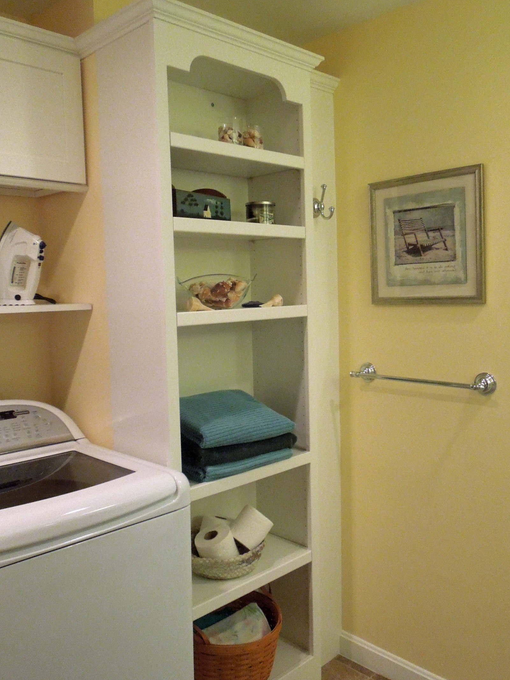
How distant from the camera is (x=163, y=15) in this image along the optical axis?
59.0 inches

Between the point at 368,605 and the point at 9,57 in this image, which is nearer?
the point at 9,57

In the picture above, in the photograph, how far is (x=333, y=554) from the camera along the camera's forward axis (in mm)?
2268

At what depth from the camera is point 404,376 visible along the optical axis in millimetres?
2053

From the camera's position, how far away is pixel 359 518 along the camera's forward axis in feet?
7.30

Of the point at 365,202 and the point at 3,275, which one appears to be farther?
the point at 365,202

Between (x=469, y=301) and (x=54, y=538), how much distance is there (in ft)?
4.41

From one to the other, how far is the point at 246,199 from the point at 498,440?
117 centimetres

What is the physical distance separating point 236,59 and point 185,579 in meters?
1.40

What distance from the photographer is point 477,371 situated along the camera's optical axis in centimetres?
186

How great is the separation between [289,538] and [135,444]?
70cm

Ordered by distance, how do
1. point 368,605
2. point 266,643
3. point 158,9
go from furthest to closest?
point 368,605, point 266,643, point 158,9

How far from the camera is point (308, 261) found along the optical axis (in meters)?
1.90

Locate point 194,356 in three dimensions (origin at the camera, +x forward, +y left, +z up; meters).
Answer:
(2.03, 0.20, -0.05)

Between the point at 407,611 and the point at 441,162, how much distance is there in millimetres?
1539

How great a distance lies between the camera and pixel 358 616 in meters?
2.26

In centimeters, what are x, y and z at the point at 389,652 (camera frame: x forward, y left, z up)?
(216, -49, -113)

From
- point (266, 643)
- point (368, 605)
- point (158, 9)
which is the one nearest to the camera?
point (158, 9)

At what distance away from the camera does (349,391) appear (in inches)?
87.7

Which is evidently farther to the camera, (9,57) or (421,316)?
(421,316)

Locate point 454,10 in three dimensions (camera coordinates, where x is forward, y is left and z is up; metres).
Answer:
(1.82, -0.62, 1.02)

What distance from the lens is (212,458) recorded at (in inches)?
66.7

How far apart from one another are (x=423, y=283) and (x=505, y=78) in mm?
649
